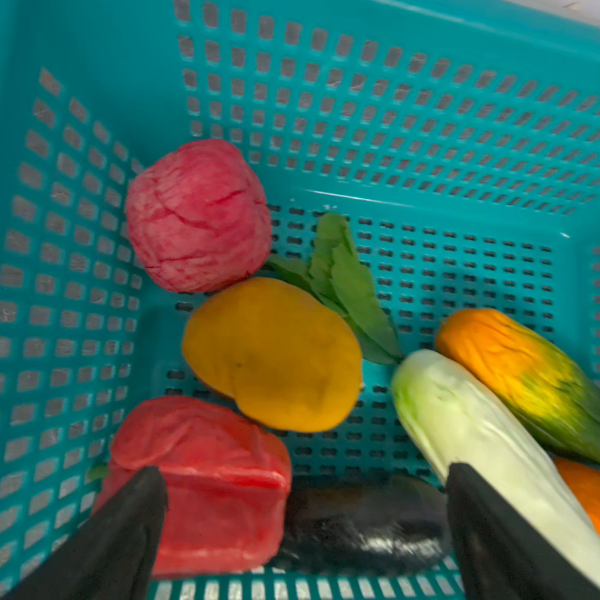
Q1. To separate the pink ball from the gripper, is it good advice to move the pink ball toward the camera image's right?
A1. No.

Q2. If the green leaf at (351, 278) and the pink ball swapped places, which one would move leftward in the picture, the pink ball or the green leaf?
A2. The green leaf.

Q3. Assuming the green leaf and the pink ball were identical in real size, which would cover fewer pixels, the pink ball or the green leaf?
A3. The green leaf.

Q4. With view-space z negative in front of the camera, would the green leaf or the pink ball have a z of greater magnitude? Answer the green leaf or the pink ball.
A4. The green leaf.

